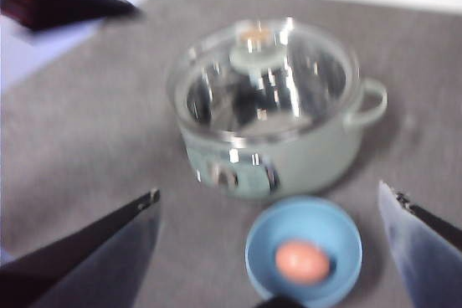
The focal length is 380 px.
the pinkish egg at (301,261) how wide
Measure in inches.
2.3
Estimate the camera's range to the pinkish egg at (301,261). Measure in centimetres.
39.7
